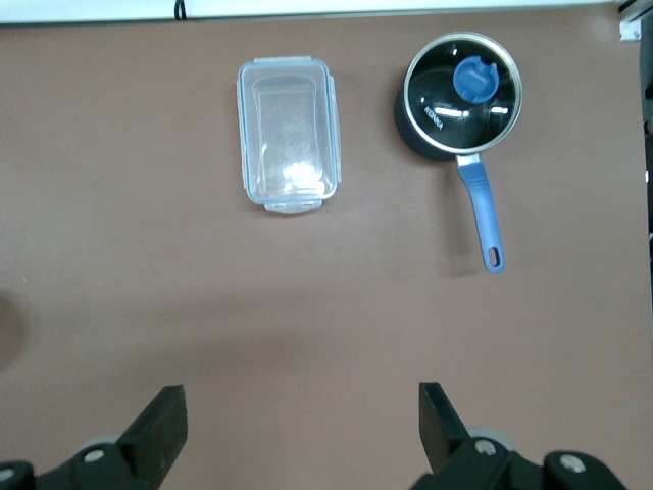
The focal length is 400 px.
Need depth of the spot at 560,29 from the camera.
Estimated at 0.640 m.
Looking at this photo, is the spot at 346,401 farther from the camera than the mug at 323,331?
There isn't a mug in this view.
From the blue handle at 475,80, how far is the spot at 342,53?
roughly 0.216 m
